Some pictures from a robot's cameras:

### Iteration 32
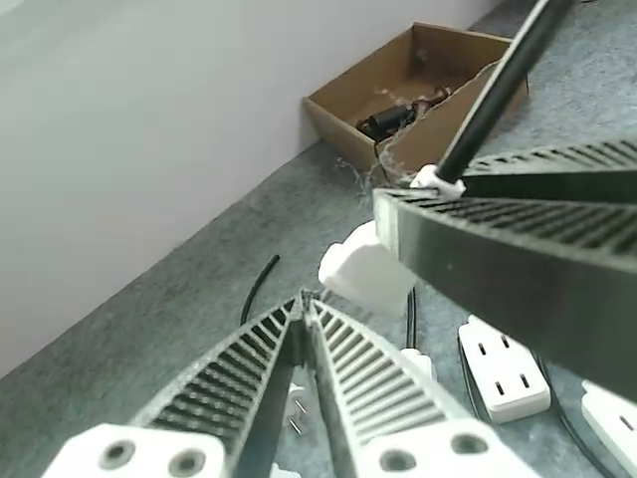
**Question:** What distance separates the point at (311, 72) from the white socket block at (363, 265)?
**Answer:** 379 millimetres


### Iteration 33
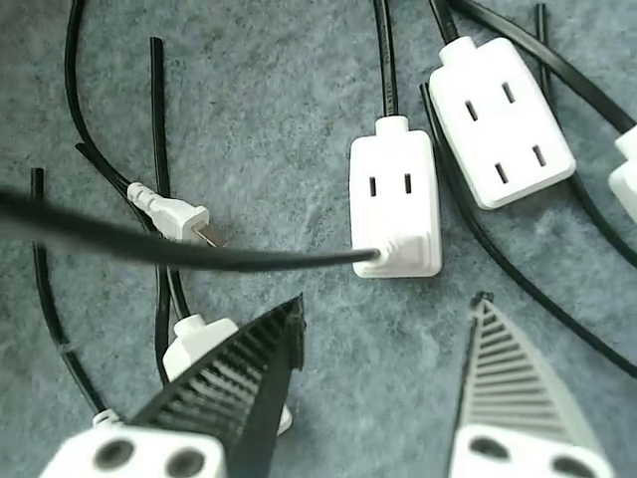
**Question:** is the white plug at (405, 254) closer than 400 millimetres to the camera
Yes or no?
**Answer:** yes

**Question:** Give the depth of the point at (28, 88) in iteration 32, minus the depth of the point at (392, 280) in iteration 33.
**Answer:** 174 millimetres

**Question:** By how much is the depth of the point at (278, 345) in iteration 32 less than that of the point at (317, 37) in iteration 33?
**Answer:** 77 millimetres


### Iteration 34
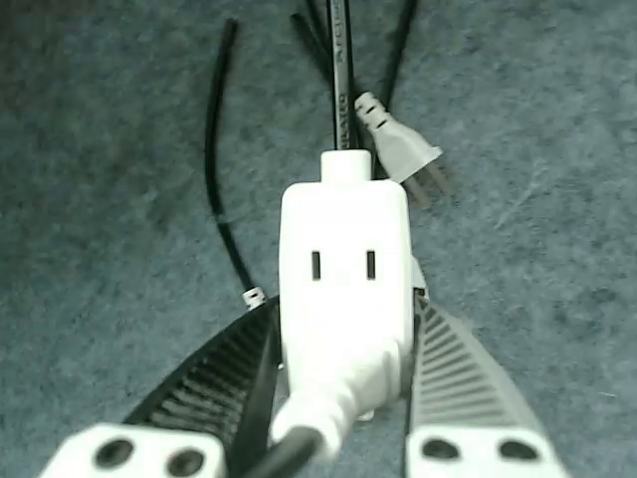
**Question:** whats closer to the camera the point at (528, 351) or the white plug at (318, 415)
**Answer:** the white plug at (318, 415)


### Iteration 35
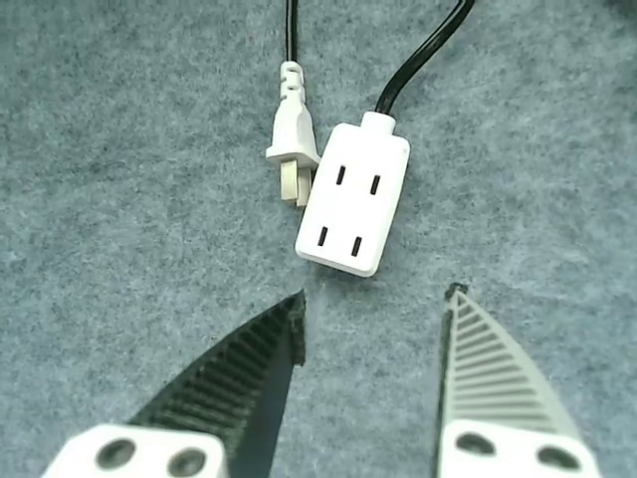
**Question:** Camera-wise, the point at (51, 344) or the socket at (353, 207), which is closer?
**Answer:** the socket at (353, 207)

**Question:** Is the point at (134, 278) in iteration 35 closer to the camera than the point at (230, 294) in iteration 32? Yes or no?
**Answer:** yes

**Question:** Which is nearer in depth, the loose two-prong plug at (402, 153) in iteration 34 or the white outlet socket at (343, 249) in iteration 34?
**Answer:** the white outlet socket

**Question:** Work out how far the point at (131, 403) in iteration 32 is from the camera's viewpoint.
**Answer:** 342 millimetres

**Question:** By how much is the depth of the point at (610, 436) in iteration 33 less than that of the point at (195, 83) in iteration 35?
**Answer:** 36 millimetres

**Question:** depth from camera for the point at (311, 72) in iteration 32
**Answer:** 454 millimetres

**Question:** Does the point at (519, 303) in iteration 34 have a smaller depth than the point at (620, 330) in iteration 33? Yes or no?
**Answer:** no

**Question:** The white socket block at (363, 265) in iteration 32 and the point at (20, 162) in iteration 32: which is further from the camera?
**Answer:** the point at (20, 162) in iteration 32

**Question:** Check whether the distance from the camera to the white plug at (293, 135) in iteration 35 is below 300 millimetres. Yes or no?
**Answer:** yes

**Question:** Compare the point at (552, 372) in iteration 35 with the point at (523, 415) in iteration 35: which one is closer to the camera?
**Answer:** the point at (523, 415) in iteration 35

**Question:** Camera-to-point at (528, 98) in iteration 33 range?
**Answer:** 139 millimetres

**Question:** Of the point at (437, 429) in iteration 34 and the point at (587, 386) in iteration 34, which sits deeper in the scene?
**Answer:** the point at (587, 386) in iteration 34

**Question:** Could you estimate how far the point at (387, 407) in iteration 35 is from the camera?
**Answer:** 170 millimetres

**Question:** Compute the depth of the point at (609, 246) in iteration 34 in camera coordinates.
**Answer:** 188 millimetres

